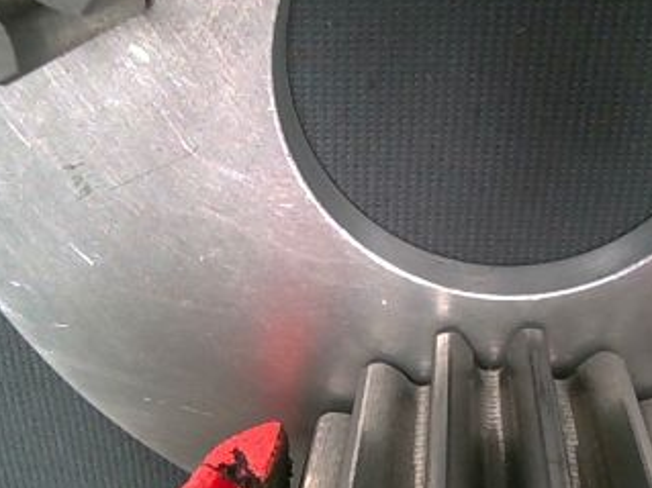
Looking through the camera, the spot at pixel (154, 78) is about 8 centimetres away.
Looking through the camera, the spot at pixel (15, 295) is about 10 centimetres away.
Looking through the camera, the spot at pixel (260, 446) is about 9 centimetres away.
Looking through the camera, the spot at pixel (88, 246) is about 9 centimetres away.
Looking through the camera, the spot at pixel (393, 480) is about 8 centimetres away.
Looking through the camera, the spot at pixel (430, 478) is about 8 centimetres away.
